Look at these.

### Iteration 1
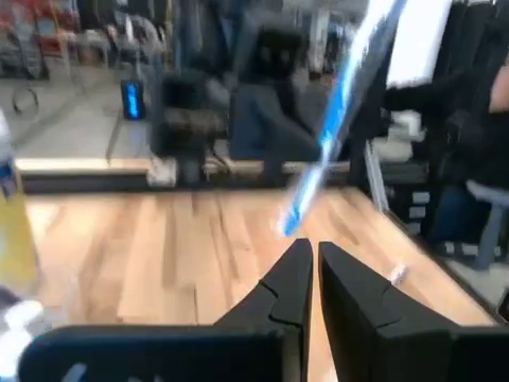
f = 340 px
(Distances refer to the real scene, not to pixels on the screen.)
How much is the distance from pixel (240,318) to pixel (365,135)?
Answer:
27.2 inches
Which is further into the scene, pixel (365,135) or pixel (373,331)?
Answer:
Pixel (365,135)
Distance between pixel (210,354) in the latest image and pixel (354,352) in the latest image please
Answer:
1.8 inches
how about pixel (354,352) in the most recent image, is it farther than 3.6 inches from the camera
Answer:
No

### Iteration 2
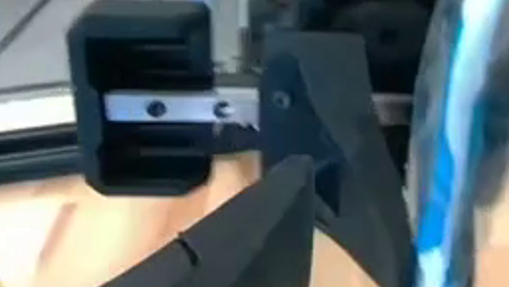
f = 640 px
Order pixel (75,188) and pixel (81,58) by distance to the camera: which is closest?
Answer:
Pixel (81,58)
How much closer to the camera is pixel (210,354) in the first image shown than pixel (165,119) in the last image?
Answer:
7.1 inches
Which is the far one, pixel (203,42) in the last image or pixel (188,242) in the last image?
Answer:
Pixel (203,42) in the last image
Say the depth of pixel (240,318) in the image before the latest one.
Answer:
2.4 inches
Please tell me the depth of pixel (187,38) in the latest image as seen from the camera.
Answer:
8.2 inches
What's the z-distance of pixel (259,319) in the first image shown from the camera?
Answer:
2.4 inches
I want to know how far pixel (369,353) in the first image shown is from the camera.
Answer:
2.4 inches
